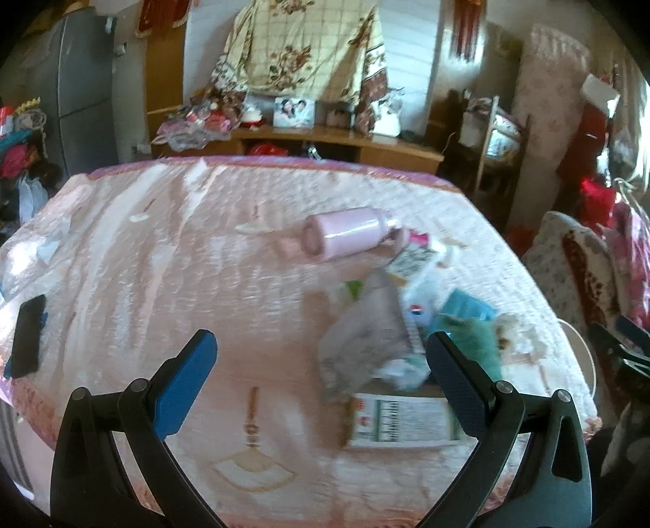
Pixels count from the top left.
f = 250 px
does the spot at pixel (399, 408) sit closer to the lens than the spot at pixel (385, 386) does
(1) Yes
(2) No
1
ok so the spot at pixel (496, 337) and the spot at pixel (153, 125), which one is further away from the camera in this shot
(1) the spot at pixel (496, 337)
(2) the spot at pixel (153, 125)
2
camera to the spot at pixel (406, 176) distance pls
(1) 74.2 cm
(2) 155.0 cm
1
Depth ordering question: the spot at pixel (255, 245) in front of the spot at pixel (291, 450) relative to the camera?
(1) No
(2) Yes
1
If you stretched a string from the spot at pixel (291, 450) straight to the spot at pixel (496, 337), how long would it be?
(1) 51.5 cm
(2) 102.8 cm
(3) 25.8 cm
3
